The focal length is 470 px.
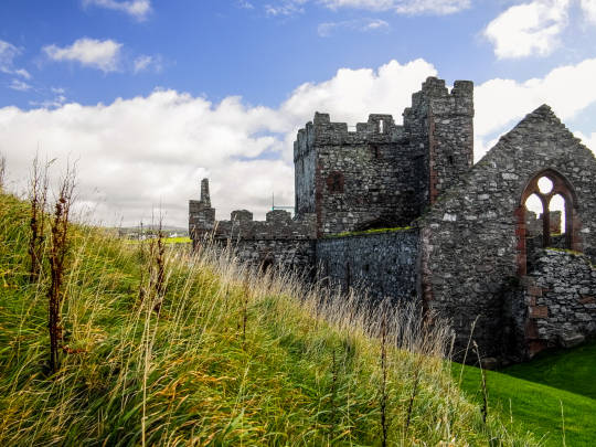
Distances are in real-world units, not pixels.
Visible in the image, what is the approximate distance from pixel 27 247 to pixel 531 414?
6.88 meters

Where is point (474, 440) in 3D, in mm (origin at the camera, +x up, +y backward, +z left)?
(-2362, -5130, -1913)

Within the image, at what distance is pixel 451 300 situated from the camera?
38.2ft

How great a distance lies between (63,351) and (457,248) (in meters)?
10.1

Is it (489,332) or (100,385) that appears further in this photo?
(489,332)

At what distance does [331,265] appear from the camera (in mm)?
17426

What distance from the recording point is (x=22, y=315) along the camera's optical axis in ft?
11.5

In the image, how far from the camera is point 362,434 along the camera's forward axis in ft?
14.2

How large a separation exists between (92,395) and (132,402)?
1.08ft

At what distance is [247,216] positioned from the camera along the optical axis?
1885 centimetres

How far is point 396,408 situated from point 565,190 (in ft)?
33.2

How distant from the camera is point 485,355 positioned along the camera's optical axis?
11348 millimetres

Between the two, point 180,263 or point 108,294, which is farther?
point 180,263

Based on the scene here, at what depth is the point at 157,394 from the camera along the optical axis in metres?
3.12

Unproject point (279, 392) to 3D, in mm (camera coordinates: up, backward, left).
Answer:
(-1546, -4342, 166)

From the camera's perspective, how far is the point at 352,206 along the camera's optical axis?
20681 millimetres

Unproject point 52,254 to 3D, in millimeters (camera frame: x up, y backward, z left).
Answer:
(-215, -3317, 1709)

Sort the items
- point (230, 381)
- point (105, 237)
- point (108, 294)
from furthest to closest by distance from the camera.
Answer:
point (105, 237) > point (108, 294) > point (230, 381)

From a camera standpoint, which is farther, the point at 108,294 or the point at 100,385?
the point at 108,294

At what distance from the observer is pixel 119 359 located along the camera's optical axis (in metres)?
3.49

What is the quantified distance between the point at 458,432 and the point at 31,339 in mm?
4243

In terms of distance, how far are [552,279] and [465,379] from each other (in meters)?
4.00

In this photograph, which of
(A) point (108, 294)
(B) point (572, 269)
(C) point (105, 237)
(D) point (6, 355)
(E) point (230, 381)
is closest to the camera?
(D) point (6, 355)
